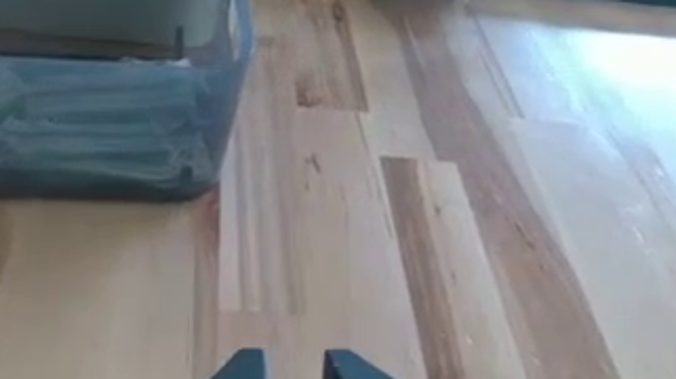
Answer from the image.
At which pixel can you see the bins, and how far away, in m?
column 26, row 68, 0.265 metres
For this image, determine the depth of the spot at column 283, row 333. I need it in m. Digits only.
0.283
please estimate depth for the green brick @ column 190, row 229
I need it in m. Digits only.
green brick not found
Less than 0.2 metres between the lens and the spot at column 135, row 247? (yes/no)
no
